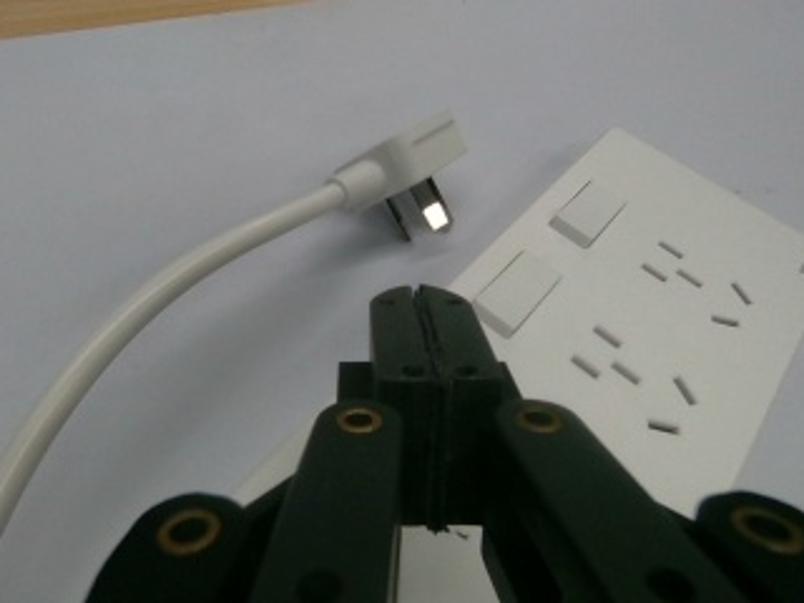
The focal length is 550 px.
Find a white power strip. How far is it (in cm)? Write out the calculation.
Location: (646, 287)
Opposite edges: (531, 209), (772, 398)
Size in the image = sqrt((772 - 531)**2 + (398 - 209)**2) = 306 px
Physical size ~ 8.3 cm
Depth = focal length * physical size / size in the image = 550 * 8.3 / 306 = 14.9 cm
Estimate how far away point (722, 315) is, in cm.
15.7
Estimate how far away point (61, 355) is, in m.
0.156
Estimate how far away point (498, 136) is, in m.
0.229
